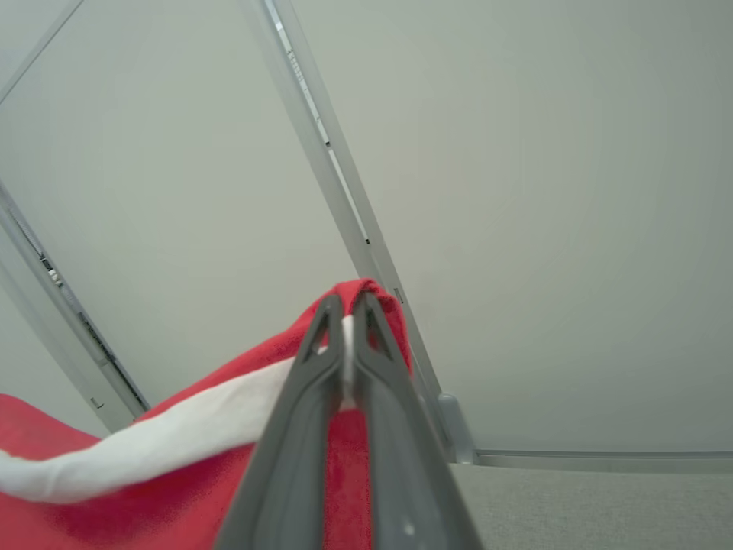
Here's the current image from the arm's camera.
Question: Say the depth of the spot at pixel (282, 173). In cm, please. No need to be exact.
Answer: 73

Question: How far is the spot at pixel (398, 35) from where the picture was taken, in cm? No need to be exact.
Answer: 57

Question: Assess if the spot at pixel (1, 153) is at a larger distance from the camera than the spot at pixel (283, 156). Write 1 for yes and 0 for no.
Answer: 1

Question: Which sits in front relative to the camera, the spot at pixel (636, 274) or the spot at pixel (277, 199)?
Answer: spot at pixel (636, 274)

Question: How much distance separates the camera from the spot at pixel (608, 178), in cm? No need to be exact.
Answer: 56

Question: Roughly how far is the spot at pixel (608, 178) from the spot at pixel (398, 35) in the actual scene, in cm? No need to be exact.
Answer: 37

